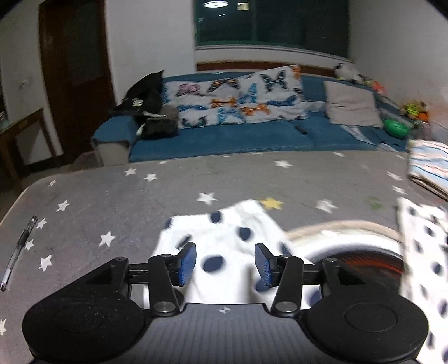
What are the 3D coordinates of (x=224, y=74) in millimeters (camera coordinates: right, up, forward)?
(-11, 980, 1473)

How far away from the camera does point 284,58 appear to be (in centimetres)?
192.8

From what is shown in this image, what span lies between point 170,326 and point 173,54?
196.0 cm

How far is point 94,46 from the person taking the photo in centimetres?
134.3

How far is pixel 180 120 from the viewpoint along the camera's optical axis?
1.397m

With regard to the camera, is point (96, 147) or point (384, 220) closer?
point (384, 220)

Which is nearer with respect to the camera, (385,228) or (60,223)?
(385,228)

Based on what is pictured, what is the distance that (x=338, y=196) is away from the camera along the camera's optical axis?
0.879 feet

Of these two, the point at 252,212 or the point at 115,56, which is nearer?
the point at 252,212

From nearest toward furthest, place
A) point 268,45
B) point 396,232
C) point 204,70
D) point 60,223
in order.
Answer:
1. point 396,232
2. point 60,223
3. point 204,70
4. point 268,45

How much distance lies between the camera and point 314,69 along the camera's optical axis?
182.0 centimetres

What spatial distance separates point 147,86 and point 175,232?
63.34 inches

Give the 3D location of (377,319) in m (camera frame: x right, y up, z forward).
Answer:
(0.045, -0.036, 0.041)

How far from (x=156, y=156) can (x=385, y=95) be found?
2.310 meters

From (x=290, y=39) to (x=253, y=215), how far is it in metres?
2.706

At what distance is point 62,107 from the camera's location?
63.23 inches

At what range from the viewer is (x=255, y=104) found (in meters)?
1.500

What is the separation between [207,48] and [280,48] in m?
0.828

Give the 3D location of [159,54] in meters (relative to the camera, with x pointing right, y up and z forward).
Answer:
(-0.577, 1.244, 1.449)

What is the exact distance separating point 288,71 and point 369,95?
2.945ft

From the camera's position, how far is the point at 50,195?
0.296 m

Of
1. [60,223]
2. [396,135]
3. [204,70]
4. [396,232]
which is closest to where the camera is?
[396,232]

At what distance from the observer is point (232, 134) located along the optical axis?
4.173ft
